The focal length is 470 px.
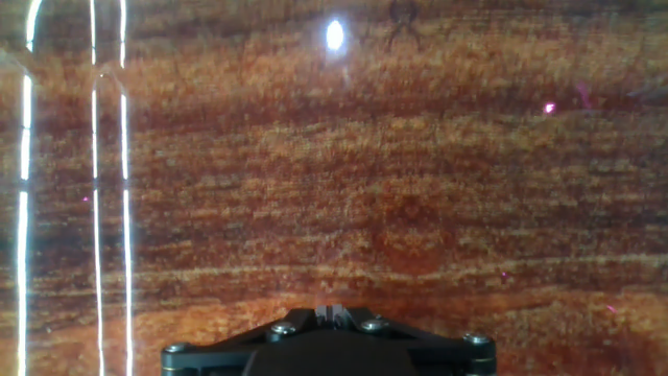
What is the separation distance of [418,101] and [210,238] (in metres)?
0.145

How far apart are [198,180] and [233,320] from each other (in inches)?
3.28

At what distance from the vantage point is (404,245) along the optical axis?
0.270 m

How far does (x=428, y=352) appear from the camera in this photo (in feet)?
0.382

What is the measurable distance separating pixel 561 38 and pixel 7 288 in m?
0.353

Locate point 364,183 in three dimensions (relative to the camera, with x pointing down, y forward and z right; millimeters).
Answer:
(0, 273, 16)

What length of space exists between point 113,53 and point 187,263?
132mm

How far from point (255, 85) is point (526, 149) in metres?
0.161

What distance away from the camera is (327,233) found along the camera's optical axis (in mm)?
272

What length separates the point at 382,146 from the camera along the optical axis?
27.3 centimetres

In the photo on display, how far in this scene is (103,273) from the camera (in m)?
0.276

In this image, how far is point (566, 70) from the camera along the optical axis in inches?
10.64

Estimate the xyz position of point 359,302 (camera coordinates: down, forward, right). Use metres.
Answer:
(0.068, 0.269, 0.013)

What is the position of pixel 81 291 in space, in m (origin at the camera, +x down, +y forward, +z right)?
(0.063, 0.276, -0.149)

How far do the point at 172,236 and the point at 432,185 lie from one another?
6.05 inches

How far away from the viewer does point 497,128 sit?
0.887ft

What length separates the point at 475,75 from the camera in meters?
0.273

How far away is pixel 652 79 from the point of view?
26.8 cm
